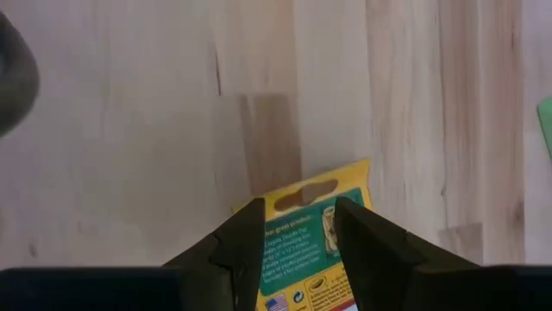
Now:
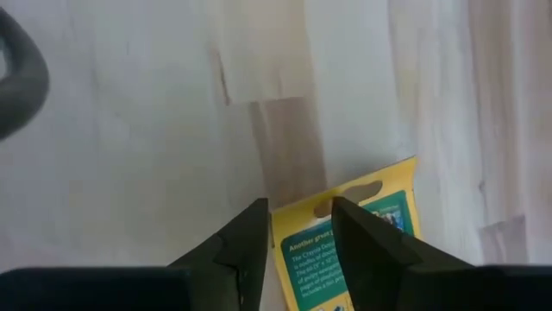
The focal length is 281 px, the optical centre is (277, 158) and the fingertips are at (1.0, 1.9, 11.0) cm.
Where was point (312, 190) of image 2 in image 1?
[285, 182]
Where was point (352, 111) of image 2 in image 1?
[329, 112]
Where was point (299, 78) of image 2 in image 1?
[285, 76]
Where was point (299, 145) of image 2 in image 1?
[280, 139]
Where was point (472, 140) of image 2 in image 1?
[436, 149]
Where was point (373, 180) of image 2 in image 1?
[329, 178]
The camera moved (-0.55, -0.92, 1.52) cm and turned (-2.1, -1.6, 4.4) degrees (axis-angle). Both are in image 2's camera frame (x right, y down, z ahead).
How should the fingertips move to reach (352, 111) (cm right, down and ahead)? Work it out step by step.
Same point in image 1: (329, 112)
Lens distortion: small
Corrected for the turn = (329, 112) rotated by (2.1, 1.6, -4.4) degrees = (333, 97)
Shift in x = 333 - 352 = -19 px
Pixels from centre = 333 - 277 = 56 px
Depth = (focal length × move right - pixels from centre × move ahead) / shift = (281 × (-0.55) - 56 × 1.52) / (-19) = (-154.55 - 85.12) / (-19) = -239.67 / (-19) = 12.6 cm
Right of the camera = (x - centre x) × depth / focal length = (352 - 277) × 12.6 / 281 = 3.4 cm
Down from the camera = (y - centre y) × depth / focal length = (111 - 158) × 12.6 / 281 = -2.1 cm
From the fingertips = (right, down, depth) - fingertips = (3.4, -2.1, 12.6) - (1.0, 1.9, 11.0) = (2.4, -4.0, 1.6) cm
Between the fingers? no
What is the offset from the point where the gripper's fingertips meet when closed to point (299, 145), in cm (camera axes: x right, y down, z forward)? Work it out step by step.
Same point in image 1: (280, 139)
Lens distortion: small
Corrected for the turn = (280, 139) rotated by (2.1, 1.6, -4.4) degrees = (286, 128)
Shift in y = 128 - 145 = -17 px
Pixels from centre = 128 - 158 = -30 px
Depth = (focal length × move down - pixels from centre × move ahead) / shift = (281 × (-0.92) - (-30) × 1.52) / (-17) = (-258.52 - (-45.6)) / (-17) = -212.92 / (-17) = 12.5 cm
Right of the camera = (x - centre x) × depth / focal length = (299 - 277) × 12.5 / 281 = 1.0 cm
Down from the camera = (y - centre y) × depth / focal length = (145 - 158) × 12.5 / 281 = -0.6 cm
From the fingertips = (right, down, depth) - fingertips = (1.0, -0.6, 12.5) - (1.0, 1.9, 11.0) = (0.0, -2.5, 1.5) cm
Between the fingers? no
